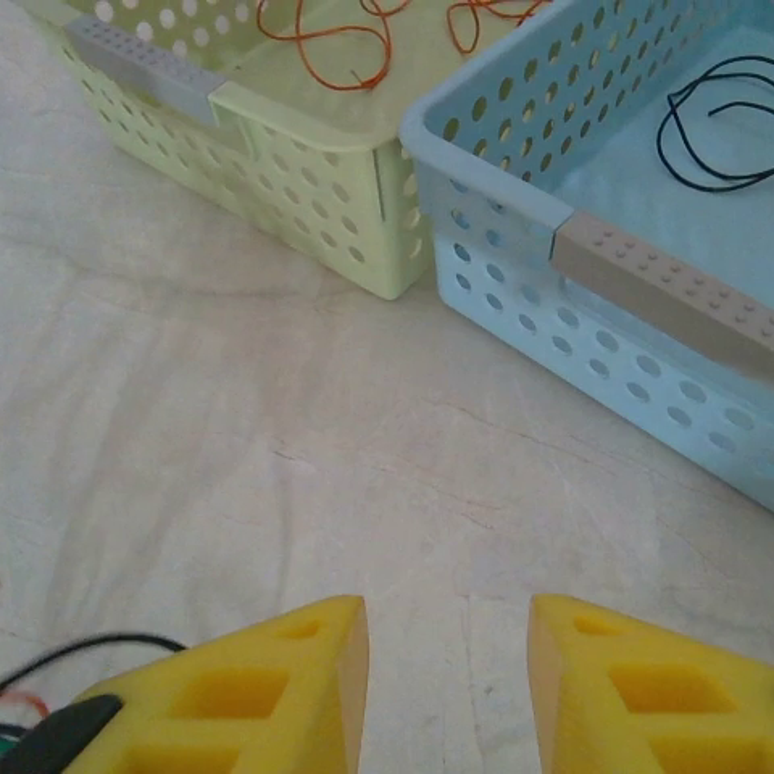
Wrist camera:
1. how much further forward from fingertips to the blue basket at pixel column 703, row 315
Roughly 7.0 cm.
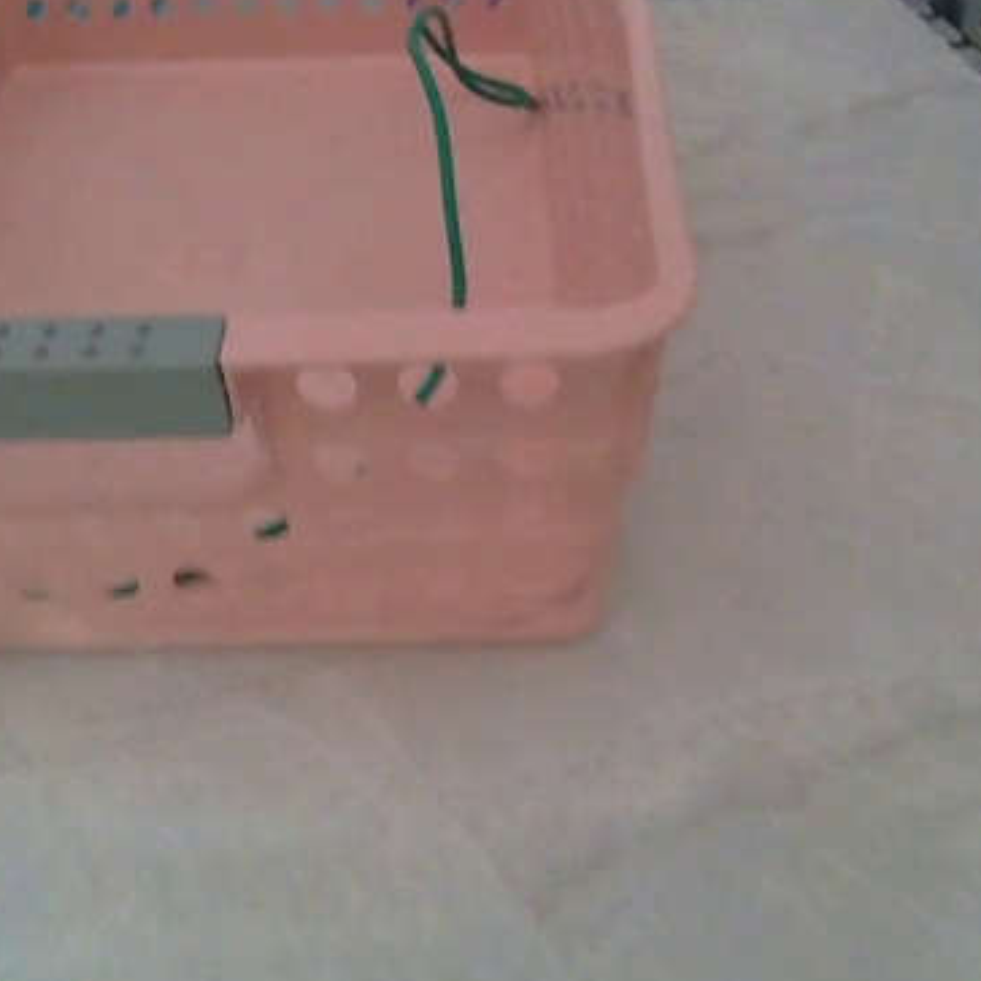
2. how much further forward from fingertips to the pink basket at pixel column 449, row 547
Roughly 9.6 cm.
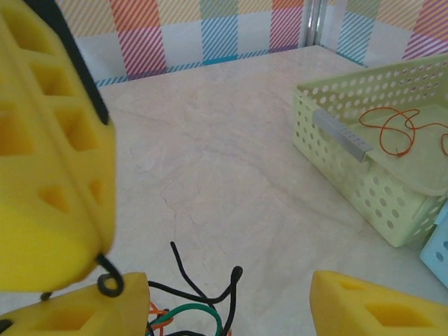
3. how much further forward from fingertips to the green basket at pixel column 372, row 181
Roughly 17.7 cm.
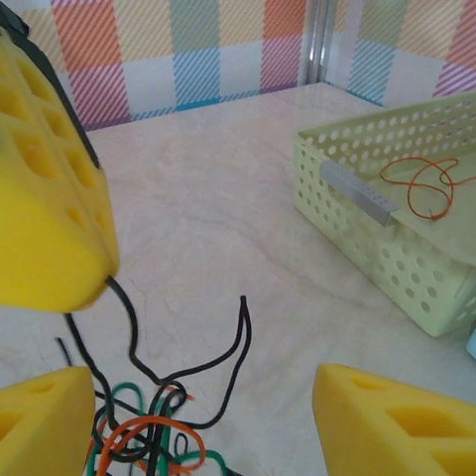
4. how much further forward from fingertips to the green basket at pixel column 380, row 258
Roughly 19.7 cm.
